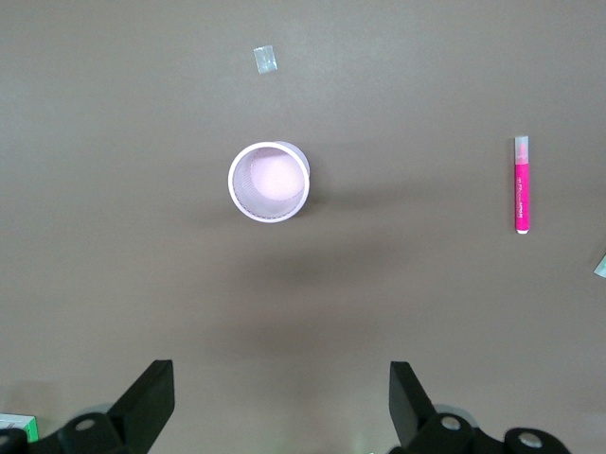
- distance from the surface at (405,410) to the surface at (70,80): 55.6 centimetres
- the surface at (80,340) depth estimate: 59.5 centimetres
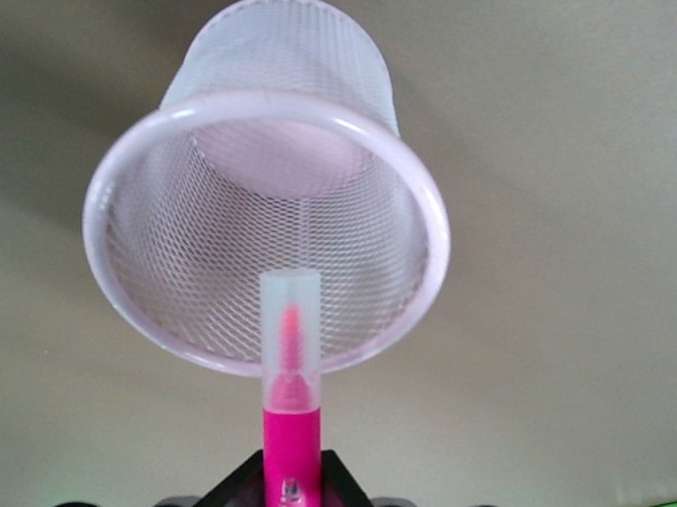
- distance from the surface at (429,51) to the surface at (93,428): 31.6 centimetres
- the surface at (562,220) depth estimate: 24.6 centimetres
